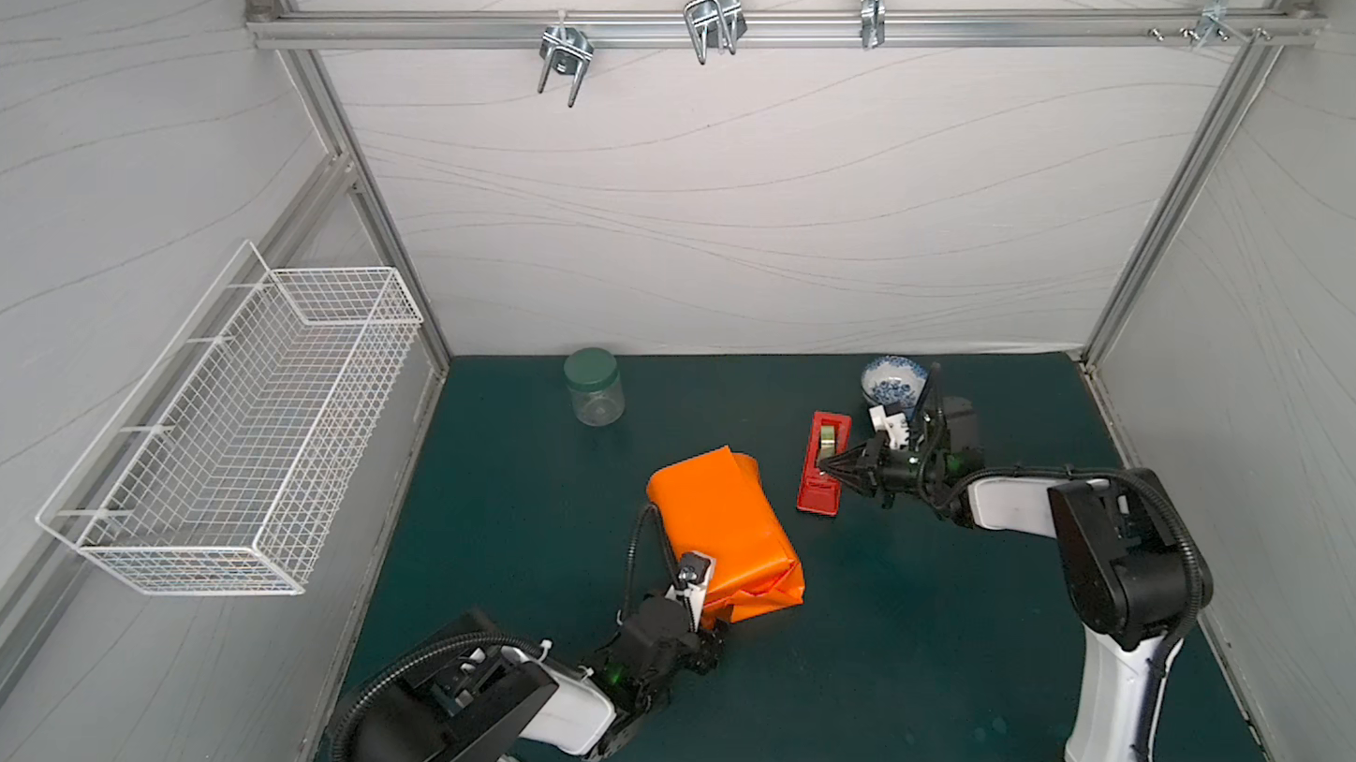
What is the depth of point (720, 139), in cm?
95.9
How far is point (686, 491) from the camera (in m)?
0.98
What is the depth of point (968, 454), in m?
0.84
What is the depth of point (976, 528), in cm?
78.0
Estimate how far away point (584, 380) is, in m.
1.08
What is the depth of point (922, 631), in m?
0.92
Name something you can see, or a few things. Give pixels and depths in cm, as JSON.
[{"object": "white wire basket", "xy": [248, 458], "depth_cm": 70.5}, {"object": "green lid glass jar", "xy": [593, 374], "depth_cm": 107.7}, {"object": "aluminium cross rail", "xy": [264, 27], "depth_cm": 78.7}, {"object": "right metal bracket", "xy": [1213, 21], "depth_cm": 78.6}]
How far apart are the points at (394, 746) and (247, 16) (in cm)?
83.2
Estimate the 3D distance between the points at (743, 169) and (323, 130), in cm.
56.6
